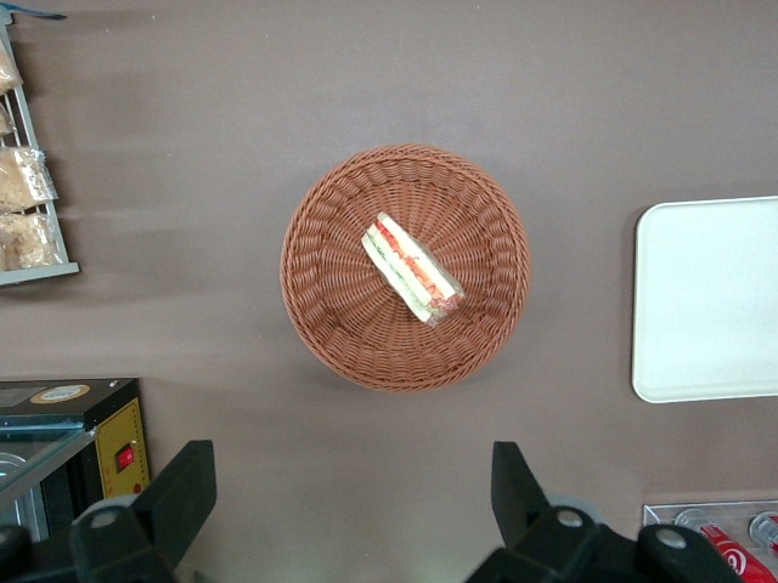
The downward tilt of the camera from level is 81 degrees.
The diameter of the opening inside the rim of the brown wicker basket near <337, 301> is 275 mm.
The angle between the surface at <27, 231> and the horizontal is 16 degrees.
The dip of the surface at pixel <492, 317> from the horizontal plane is 52 degrees.
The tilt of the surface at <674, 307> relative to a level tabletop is 0 degrees.
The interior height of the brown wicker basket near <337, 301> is 46 mm.
